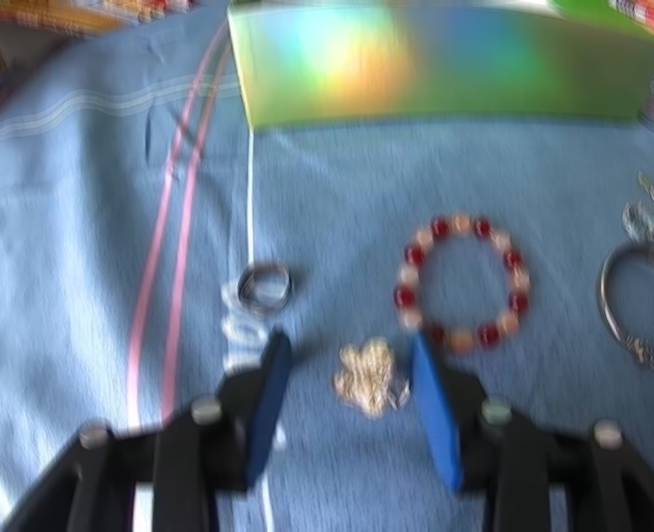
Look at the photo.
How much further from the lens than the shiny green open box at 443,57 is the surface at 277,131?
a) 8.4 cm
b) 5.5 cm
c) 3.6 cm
c
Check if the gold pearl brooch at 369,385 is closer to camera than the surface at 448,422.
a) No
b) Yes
a
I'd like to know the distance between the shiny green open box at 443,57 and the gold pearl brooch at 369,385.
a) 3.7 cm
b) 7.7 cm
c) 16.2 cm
c
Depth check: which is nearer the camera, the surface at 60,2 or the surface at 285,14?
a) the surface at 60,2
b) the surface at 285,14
b
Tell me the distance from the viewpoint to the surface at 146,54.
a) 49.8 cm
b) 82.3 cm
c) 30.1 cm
c
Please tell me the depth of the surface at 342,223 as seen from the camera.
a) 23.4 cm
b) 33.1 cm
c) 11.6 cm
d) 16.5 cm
d
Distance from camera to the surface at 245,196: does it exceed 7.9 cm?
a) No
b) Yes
b
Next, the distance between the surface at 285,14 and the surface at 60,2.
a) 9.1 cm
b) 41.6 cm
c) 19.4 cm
b
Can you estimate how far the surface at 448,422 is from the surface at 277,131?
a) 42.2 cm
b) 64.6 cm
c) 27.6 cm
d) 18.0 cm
d
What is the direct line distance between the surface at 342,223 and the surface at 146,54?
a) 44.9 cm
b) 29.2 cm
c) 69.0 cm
b
